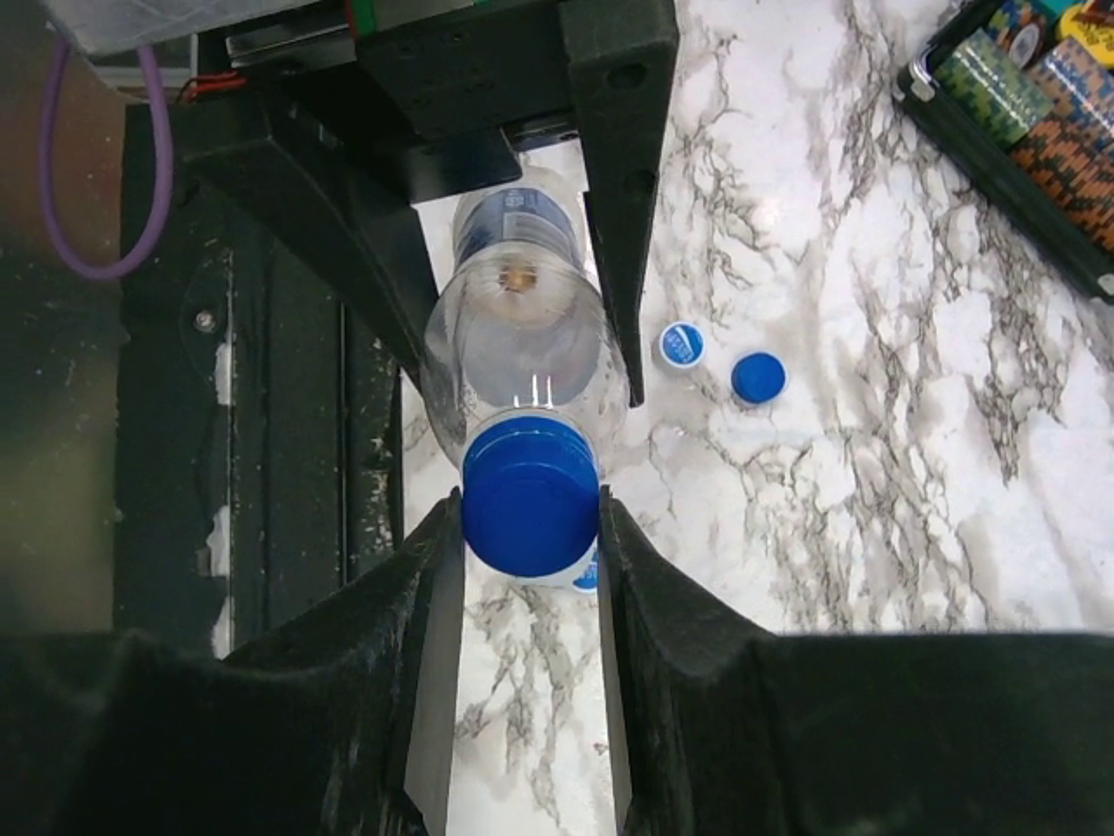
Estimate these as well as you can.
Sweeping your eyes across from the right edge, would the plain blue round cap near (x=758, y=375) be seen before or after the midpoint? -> before
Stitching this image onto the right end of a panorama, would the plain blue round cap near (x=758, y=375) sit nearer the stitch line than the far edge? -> no
